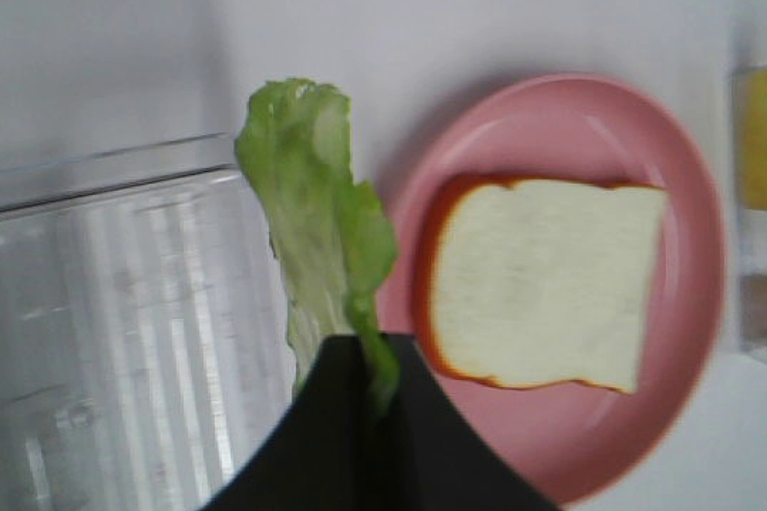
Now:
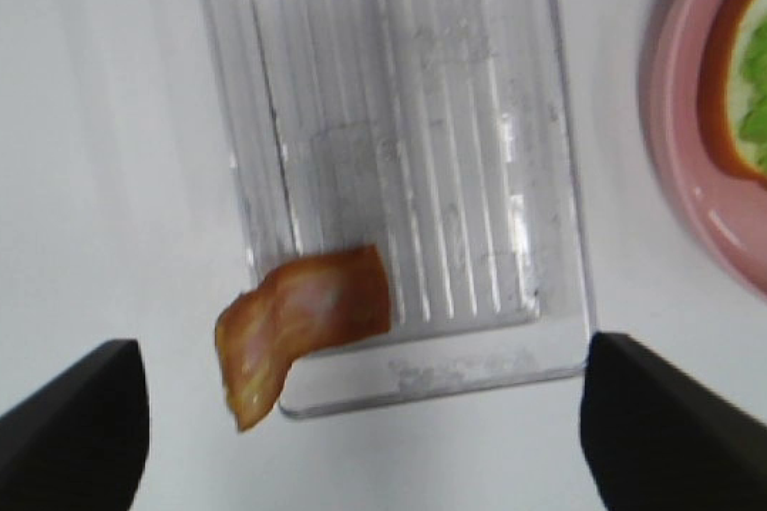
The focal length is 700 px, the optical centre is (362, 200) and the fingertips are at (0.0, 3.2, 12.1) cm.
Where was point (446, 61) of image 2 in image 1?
[150, 304]
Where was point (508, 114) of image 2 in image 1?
[223, 350]
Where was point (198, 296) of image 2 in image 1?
out of view
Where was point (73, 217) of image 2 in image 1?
out of view
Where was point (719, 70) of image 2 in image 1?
[424, 281]
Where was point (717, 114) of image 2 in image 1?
[425, 326]
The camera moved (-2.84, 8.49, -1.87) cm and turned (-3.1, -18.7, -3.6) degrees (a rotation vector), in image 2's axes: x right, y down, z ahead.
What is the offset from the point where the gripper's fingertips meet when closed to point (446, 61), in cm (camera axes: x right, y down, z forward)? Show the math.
Match in image 1: (150, 304)
Lens distortion: small
Corrected for the turn = (150, 304) rotated by (3.1, 18.7, 3.6) degrees = (380, 256)
Disparity in y = 256 - 61 = 195 px
Pixels from centre = 256 - 200 = 56 px
Depth = (focal length * move down - pixels from centre * move ahead) / disparity = (700 * 8.49 - 56 * (-1.87)) / 195 = (5943 - (-104.72)) / 195 = 6047.72 / 195 = 31.0 cm
Right of the camera = (x - centre x) * depth / focal length = (446 - 362) * 31.0 / 700 = 3.7 cm
Down from the camera = (y - centre y) * depth / focal length = (61 - 200) * 31.0 / 700 = -6.2 cm
Offset = (right, down, depth) - fingertips = (3.7, -6.2, 31.0) - (0.0, 3.2, 12.1) = (3.7, -9.4, 18.9) cm
Between the fingers? no
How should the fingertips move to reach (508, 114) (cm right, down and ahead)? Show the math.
Match in image 1: (223, 350)
Lens distortion: small
Corrected for the turn = (223, 350) rotated by (3.1, 18.7, 3.6) degrees = (446, 307)
Disparity in y = 307 - 114 = 193 px
Pixels from centre = 307 - 200 = 107 px
Depth = (focal length * move down - pixels from centre * move ahead) / disparity = (700 * 8.49 - 107 * (-1.87)) / 193 = (5943 - (-200.09)) / 193 = 6143.09 / 193 = 31.8 cm
Right of the camera = (x - centre x) * depth / focal length = (508 - 362) * 31.8 / 700 = 6.6 cm
Down from the camera = (y - centre y) * depth / focal length = (114 - 200) * 31.8 / 700 = -3.9 cm
Offset = (right, down, depth) - fingertips = (6.6, -3.9, 31.8) - (0.0, 3.2, 12.1) = (6.6, -7.1, 19.7) cm
Between the fingers? no
